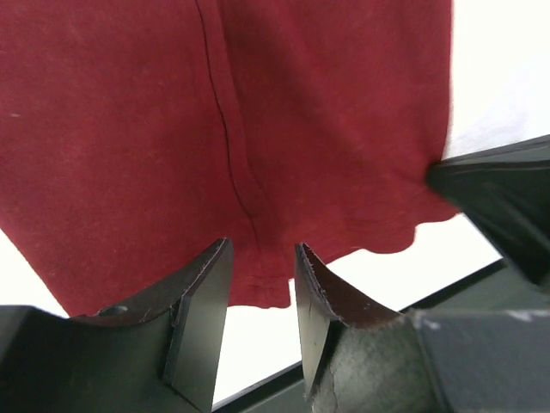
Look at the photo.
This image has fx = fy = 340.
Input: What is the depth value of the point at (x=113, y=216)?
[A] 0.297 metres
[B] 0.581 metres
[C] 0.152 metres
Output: [C]
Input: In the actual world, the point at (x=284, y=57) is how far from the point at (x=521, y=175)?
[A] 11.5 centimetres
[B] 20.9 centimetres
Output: [A]
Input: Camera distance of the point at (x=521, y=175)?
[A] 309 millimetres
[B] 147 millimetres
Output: [B]
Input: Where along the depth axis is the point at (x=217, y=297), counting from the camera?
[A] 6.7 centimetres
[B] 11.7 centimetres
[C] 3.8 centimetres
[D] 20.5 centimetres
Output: [B]
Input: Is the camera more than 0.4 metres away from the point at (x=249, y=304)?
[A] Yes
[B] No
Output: [B]
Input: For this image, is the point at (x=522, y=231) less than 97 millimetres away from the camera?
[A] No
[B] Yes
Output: [A]
